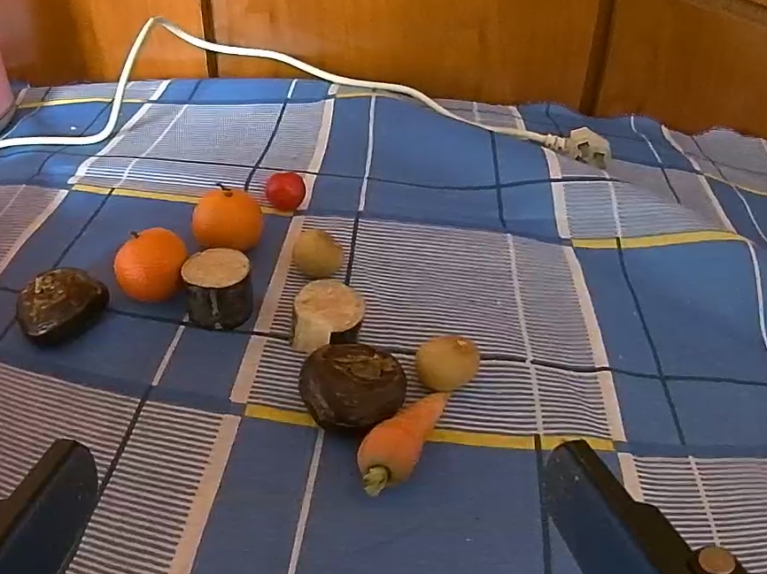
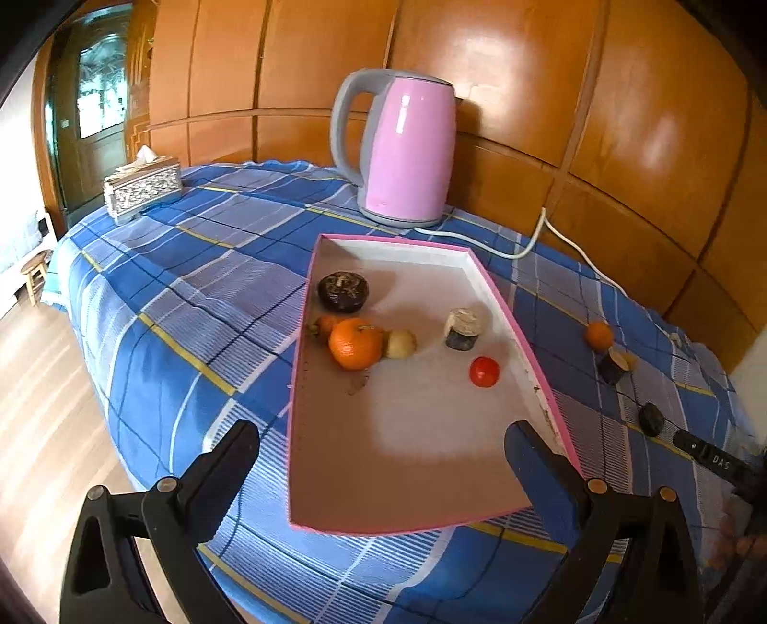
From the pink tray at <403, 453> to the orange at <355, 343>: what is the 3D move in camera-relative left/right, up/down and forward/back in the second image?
left: 3.2 centimetres, up: 7.1 centimetres and forward: 2.1 centimetres
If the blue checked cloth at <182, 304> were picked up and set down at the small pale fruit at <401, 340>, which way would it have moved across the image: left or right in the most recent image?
right
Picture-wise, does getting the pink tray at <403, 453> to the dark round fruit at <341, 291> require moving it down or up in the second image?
up
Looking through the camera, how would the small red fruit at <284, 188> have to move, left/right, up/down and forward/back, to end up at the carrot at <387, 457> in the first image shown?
right: 4.6 centimetres, down: 12.0 centimetres and back: 14.2 centimetres
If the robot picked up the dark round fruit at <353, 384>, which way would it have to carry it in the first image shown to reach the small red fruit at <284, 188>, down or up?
up
